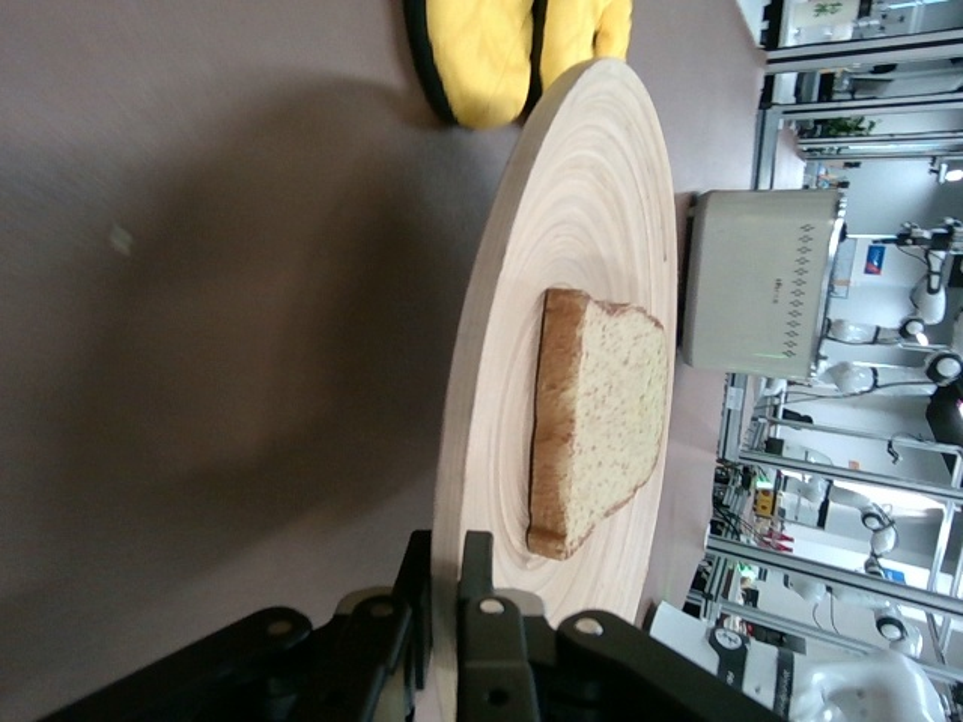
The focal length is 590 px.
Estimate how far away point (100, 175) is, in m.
0.145
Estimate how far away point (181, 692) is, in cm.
9.2
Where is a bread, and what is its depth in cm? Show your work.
Position in the image: (598, 414)
Opposite edges: (591, 534), (609, 302)
Apparent size = √((609 − 591)² + (534 − 302)²) = 233 px
Physical size ≈ 10.3 cm
Distance from the camera = focal length × physical size / apparent size = 590 × 10.3 / 233 = 26.1 cm
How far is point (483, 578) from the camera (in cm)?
13.5
